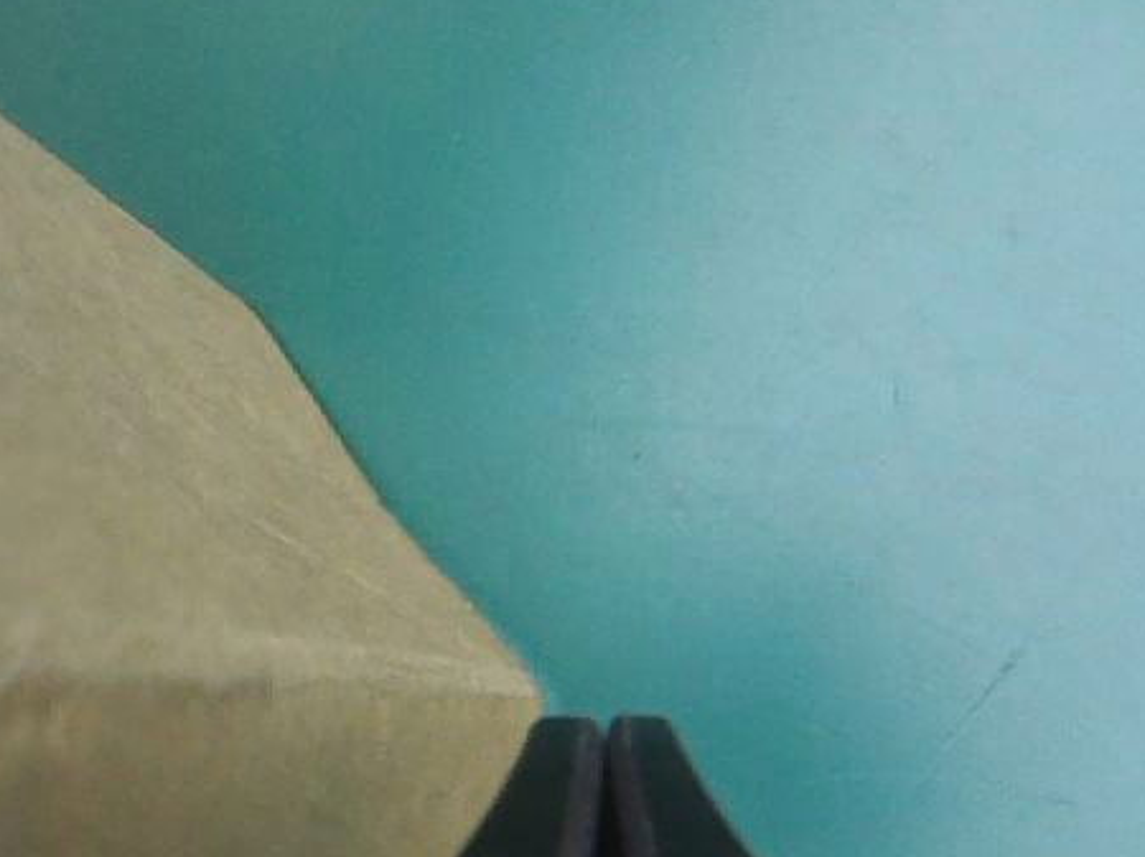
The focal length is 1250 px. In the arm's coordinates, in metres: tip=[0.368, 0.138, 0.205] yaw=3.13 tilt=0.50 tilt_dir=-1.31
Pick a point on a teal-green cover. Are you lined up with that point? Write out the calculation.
Teal-green cover: at (922, 436)
Where the gripper would land: (683, 721)
Error right in the image: about 0.045 m
Error up in the image: about 0.056 m
Image right, in the arm's axes = (cos(yaw), sin(yaw)) = (cos(3.13), sin(3.13)) = (-1.000, 0.012)
Image up, in the arm's axes = (-sin(yaw), cos(yaw)) = (-0.012, -1.000)
Move = error right * image right + error up * image up = 0.045 * (-1.000, 0.012) + 0.056 * (-0.012, -1.000) = (-0.046, -0.055) m
Target = tip + move = (0.368, 0.138) + (-0.046, -0.055) = (0.322, 0.083) m
Distance to move = sqrt((-0.046)^2 + (-0.055)^2) = 0.072 m
Lined up (within 0.02 m)? 0.072 >= 0.02, so no
